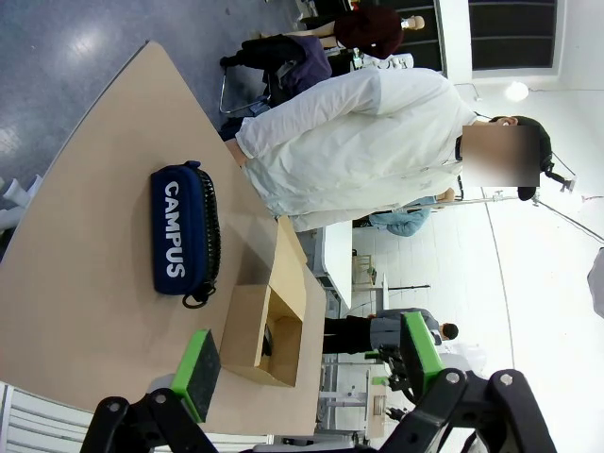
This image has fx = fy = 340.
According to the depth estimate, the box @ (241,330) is 26.7 inches from the camera.
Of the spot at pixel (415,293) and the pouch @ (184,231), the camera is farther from the spot at pixel (415,293).
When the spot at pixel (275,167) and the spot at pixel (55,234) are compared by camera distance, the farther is the spot at pixel (275,167).
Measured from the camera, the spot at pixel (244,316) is 27.3 inches away.
